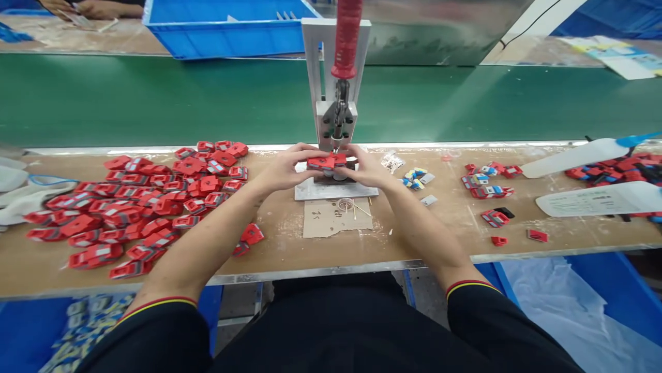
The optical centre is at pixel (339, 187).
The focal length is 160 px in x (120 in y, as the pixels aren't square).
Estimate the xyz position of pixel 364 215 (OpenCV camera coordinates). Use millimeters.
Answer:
(58, 86, 380)

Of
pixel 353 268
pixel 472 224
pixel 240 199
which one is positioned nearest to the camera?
pixel 240 199

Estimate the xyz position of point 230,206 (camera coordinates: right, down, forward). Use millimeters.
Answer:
(-169, 38, 250)

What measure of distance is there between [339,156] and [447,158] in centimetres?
34.6

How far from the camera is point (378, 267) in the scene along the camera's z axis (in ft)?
1.119

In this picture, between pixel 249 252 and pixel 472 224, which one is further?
pixel 472 224

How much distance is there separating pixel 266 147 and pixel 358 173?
0.304 meters

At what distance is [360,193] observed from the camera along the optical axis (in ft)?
1.296

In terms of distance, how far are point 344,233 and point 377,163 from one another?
0.211 m

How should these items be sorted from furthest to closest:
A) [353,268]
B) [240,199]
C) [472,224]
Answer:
[472,224], [353,268], [240,199]

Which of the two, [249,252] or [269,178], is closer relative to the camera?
[269,178]

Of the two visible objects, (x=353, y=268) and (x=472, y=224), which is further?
(x=472, y=224)

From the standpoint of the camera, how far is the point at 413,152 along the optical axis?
0.475 meters

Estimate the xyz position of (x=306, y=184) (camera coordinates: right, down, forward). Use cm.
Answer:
(-8.2, -0.9, 39.1)

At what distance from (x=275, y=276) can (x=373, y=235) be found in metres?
0.231

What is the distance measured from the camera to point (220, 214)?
242 mm

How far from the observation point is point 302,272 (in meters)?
0.333

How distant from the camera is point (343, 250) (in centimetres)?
35.0

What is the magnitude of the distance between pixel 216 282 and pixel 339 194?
329mm

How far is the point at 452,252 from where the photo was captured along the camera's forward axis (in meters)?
0.263

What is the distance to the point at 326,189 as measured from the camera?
39.2 cm

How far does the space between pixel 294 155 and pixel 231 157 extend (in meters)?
0.249

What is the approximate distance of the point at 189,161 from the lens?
357 millimetres
